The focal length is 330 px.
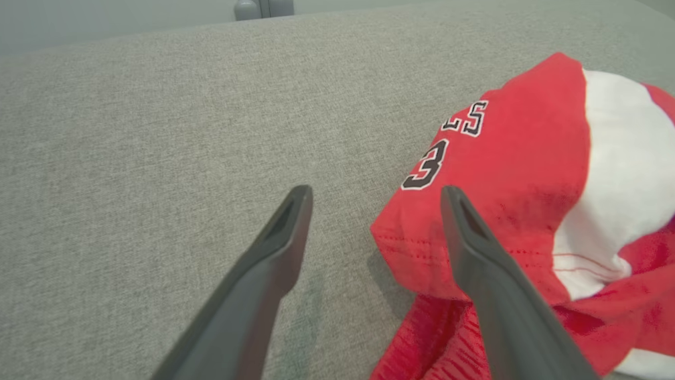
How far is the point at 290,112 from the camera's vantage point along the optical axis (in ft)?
0.706

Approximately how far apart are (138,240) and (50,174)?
71mm

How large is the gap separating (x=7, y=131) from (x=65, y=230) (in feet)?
0.309

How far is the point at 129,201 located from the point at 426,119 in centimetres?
17.9

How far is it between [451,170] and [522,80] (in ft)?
0.214

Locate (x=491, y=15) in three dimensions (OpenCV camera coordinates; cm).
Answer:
(16.4, -18.6, 32.7)

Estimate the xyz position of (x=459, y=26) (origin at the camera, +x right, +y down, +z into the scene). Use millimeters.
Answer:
(118, -159, 302)

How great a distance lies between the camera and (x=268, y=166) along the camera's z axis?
0.189 meters

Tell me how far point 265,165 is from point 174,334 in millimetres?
92

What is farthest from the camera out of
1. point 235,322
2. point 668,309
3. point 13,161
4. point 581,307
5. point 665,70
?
point 665,70

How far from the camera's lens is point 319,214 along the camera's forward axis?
173 mm

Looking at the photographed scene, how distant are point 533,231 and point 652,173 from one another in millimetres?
42

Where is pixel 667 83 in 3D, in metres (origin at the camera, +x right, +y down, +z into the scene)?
(0.310, -0.100, 0.267)

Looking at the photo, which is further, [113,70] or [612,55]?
[612,55]

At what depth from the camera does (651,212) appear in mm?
98

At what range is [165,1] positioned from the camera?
516mm

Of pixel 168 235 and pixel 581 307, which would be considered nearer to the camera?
pixel 581 307

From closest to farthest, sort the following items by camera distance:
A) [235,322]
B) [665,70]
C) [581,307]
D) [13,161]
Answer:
[235,322] < [581,307] < [13,161] < [665,70]

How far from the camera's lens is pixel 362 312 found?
14.8 centimetres

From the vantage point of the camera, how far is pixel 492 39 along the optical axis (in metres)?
0.287

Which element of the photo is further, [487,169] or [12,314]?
[12,314]

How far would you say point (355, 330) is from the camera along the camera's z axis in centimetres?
14.4

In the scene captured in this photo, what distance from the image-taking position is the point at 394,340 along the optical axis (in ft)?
0.445
